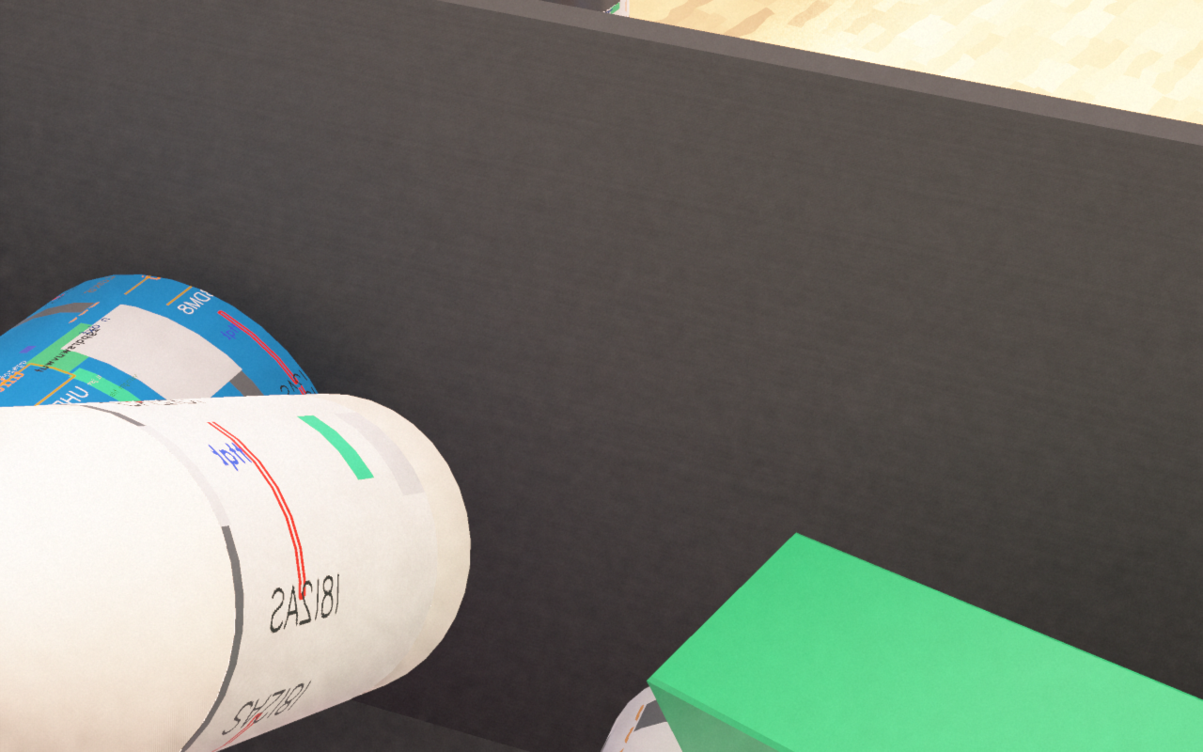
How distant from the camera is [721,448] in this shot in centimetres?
40.3

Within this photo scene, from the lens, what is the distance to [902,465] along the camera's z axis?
38.9 centimetres

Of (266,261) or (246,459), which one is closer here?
(246,459)

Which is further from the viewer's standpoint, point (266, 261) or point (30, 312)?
point (30, 312)

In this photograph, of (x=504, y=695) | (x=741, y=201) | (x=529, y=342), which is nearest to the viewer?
(x=741, y=201)

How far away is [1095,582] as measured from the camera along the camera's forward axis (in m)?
0.39

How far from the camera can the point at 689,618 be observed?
441mm

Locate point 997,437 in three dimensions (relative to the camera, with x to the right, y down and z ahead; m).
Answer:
(0.077, 0.012, 0.376)

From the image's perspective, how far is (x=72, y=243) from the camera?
1.412ft

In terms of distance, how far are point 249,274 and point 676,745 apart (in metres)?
0.14

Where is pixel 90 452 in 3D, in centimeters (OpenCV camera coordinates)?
(-6.6, 1.0, 24.8)

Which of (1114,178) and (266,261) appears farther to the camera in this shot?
(266,261)

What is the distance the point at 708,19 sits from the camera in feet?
6.33

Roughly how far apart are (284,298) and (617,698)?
130 mm

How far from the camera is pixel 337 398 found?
339 millimetres

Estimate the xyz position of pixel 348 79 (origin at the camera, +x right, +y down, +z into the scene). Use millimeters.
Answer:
(-49, -57, 373)

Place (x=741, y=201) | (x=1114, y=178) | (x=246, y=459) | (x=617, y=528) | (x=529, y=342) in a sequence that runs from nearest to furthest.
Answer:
1. (x=246, y=459)
2. (x=1114, y=178)
3. (x=741, y=201)
4. (x=529, y=342)
5. (x=617, y=528)

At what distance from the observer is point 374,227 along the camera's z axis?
396mm

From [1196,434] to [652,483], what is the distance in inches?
4.56

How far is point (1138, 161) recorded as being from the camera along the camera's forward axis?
0.33 meters

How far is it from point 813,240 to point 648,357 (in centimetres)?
5.0

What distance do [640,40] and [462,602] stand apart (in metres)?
0.17

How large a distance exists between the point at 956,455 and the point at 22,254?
0.21 m
